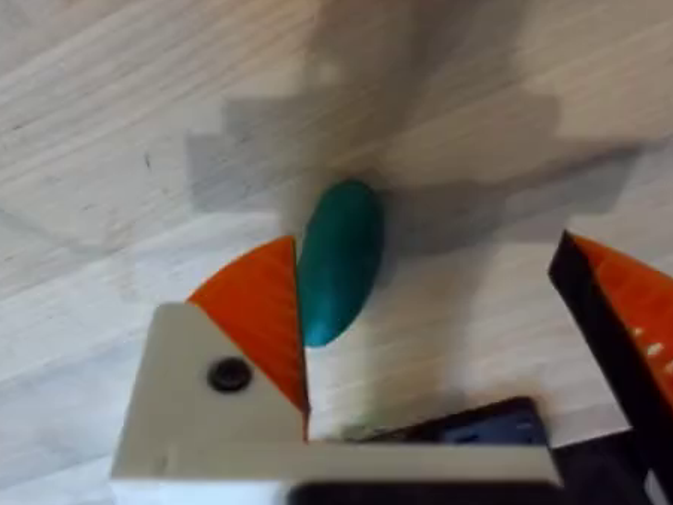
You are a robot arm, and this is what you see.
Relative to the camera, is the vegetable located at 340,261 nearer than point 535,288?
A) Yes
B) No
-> A) Yes
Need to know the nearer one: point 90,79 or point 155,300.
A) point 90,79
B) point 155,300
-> A) point 90,79
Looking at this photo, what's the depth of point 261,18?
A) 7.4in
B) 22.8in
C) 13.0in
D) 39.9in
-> A) 7.4in
